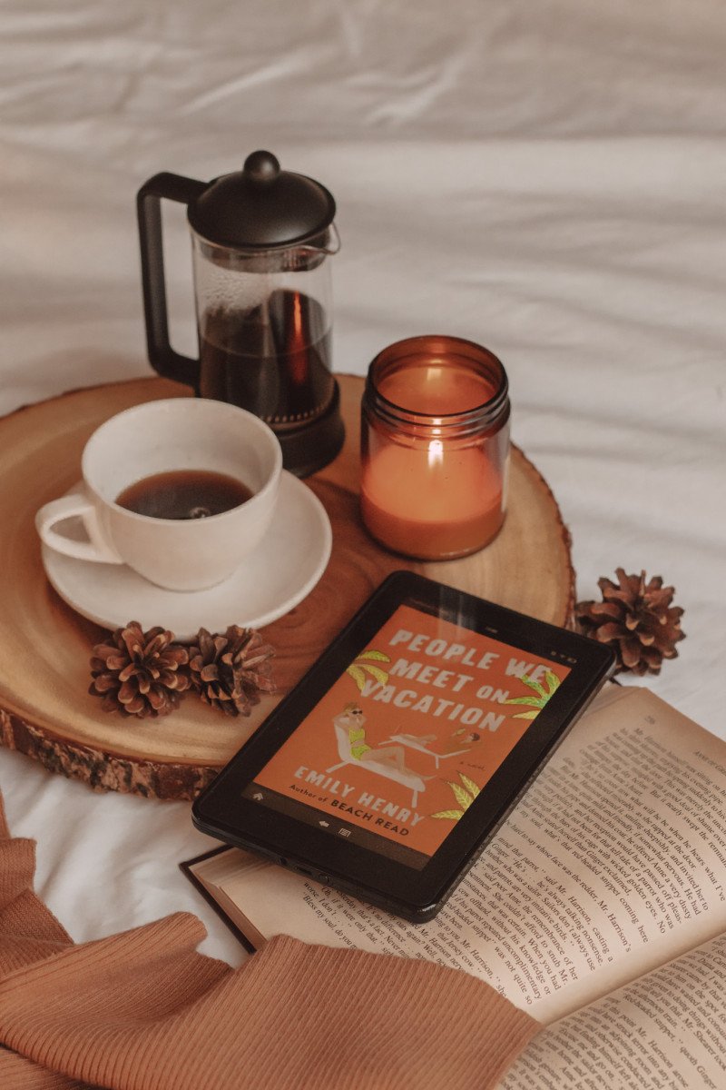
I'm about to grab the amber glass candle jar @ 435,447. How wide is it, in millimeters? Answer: Roughly 72 mm.
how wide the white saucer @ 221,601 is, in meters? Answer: About 0.129 m across.
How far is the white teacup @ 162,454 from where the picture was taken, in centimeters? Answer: Its depth is about 95.5 cm.
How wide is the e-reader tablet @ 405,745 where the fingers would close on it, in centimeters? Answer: Something like 11.3 cm.
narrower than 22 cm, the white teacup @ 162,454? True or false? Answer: true
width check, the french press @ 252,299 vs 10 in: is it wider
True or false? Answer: false
